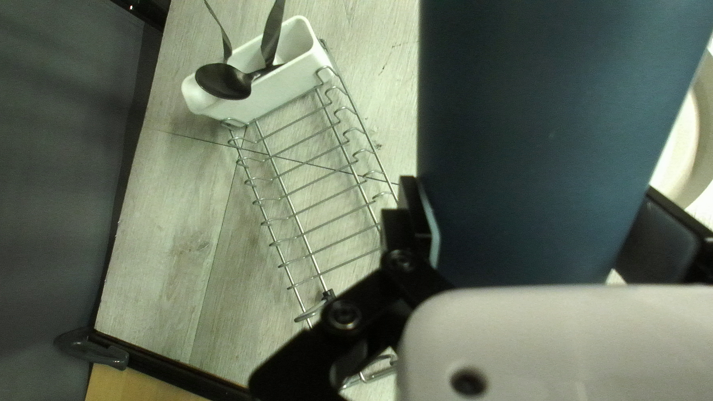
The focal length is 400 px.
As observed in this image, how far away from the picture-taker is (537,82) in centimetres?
9.0

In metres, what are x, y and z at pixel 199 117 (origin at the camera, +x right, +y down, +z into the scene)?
(-0.211, -0.114, 0.548)

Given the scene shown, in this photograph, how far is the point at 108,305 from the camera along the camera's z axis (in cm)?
57.2

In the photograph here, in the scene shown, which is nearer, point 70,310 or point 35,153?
point 35,153

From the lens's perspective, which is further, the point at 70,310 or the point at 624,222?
the point at 70,310

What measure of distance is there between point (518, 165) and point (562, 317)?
42 millimetres

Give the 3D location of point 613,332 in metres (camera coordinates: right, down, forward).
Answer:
(0.046, 0.024, 0.071)

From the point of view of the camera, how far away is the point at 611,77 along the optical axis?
0.085m

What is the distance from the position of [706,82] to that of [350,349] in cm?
49.7

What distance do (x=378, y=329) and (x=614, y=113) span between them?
0.250 ft

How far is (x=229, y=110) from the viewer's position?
17.79 inches

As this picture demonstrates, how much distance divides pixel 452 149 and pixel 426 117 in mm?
14

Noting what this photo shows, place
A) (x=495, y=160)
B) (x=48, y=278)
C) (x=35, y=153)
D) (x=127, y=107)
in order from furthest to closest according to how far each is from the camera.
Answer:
(x=127, y=107), (x=48, y=278), (x=35, y=153), (x=495, y=160)

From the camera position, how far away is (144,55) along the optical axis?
61.6 centimetres

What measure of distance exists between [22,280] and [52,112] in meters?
0.210

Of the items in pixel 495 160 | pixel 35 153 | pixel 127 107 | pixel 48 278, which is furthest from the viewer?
pixel 127 107

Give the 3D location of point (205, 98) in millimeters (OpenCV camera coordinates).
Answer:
(-160, -111, 433)

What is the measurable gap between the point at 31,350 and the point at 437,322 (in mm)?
645

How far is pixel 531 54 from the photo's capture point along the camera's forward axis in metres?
0.088

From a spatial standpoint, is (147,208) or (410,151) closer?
(410,151)

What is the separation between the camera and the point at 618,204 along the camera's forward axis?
0.357ft

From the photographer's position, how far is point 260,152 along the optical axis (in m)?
0.524

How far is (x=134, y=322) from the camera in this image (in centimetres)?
56.0
